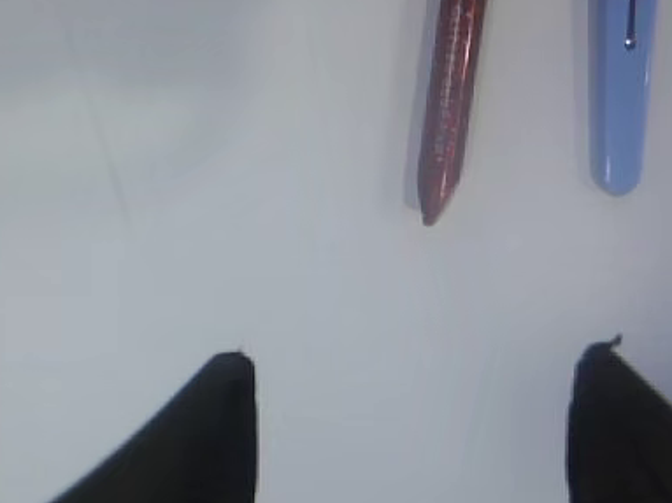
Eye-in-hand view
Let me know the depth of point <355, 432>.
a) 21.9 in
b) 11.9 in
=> b) 11.9 in
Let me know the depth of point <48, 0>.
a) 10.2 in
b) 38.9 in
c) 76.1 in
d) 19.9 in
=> a) 10.2 in
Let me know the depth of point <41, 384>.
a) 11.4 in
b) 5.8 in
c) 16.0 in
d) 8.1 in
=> a) 11.4 in
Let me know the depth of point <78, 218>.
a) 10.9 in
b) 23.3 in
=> a) 10.9 in
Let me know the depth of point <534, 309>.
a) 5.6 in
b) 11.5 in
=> b) 11.5 in
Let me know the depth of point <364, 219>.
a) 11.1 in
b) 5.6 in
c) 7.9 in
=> a) 11.1 in
